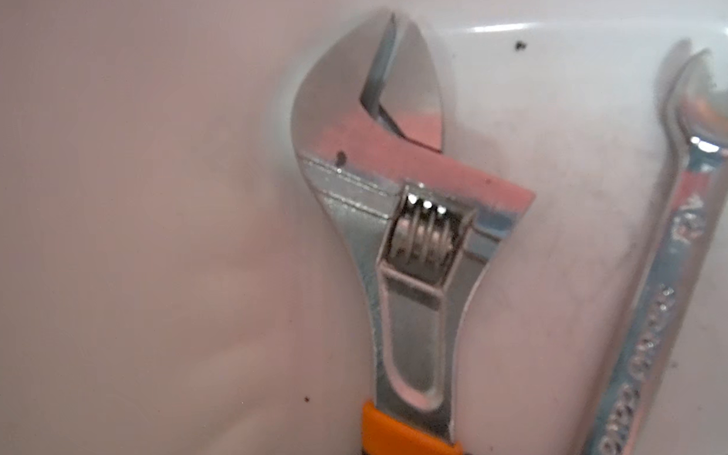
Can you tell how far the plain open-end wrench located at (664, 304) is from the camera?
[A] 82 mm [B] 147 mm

A

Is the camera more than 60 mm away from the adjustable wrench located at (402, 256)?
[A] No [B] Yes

B

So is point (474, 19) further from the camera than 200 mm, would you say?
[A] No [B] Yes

A

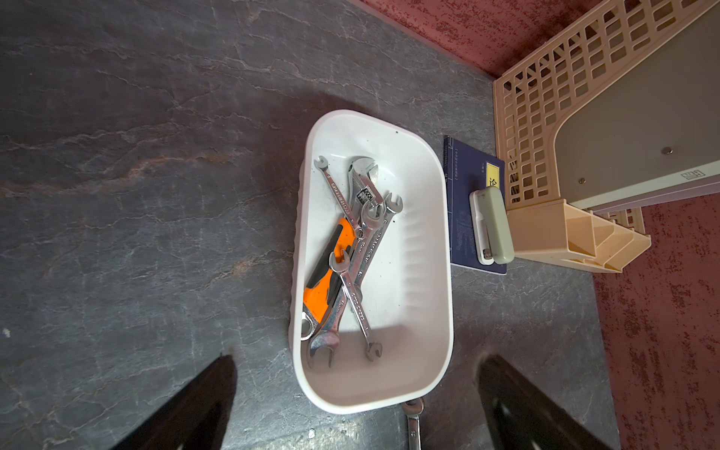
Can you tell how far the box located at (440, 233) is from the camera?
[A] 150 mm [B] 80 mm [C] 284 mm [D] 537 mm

C

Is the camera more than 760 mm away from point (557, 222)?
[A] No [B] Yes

A

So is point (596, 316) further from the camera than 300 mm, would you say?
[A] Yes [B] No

A

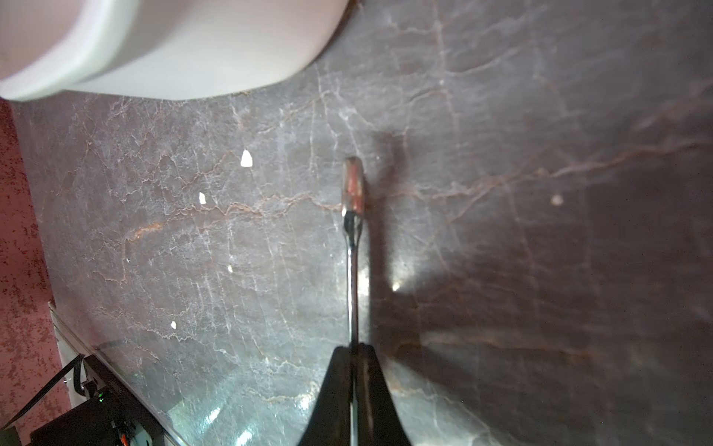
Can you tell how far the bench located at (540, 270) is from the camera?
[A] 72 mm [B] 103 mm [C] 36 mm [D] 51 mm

A

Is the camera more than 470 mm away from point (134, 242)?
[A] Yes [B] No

B

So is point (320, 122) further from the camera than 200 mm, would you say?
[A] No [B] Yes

A

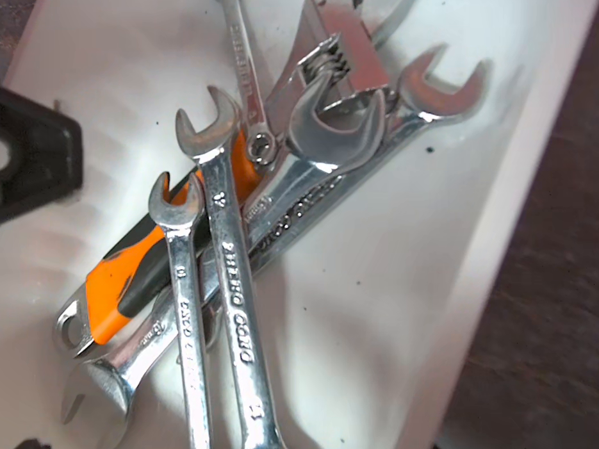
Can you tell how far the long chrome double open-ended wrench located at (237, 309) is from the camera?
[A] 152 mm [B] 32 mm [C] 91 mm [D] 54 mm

A

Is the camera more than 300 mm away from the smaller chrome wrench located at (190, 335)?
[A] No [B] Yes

A

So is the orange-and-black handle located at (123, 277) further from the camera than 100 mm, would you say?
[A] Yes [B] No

A

